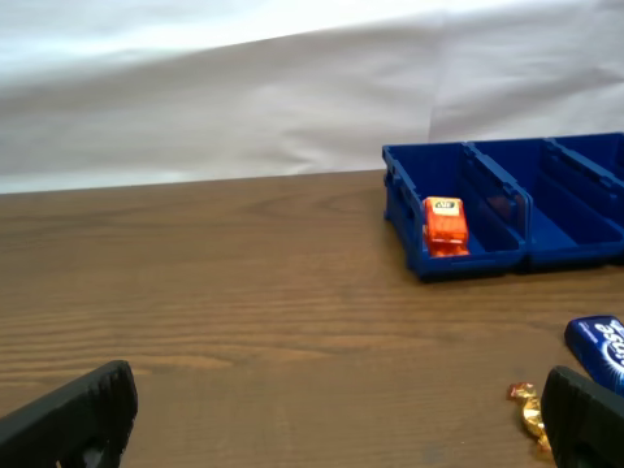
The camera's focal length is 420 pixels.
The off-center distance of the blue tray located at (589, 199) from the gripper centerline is ten inches right.
